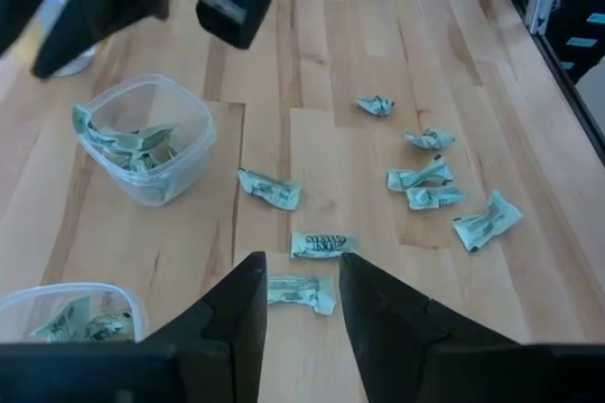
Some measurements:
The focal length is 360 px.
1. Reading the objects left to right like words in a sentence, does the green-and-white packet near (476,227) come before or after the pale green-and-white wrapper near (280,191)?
after
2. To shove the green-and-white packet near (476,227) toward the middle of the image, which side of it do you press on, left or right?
right
